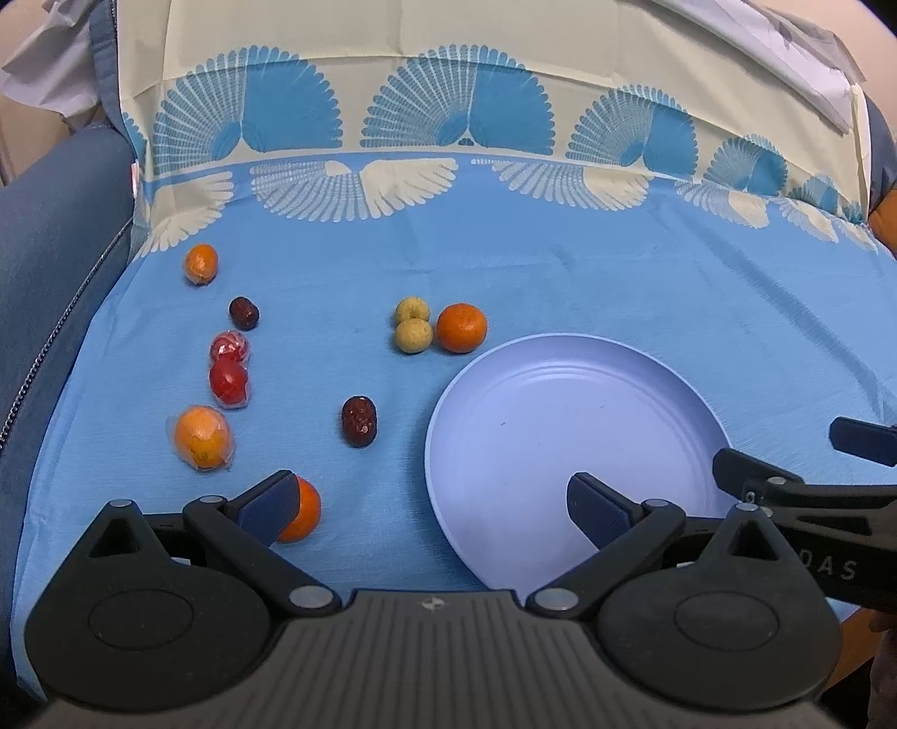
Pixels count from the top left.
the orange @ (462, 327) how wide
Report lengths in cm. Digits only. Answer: 3.8
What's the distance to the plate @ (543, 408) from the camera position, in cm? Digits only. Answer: 27.6
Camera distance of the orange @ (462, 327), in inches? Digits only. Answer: 12.0
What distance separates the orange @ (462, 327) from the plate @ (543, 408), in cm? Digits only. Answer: 8.3
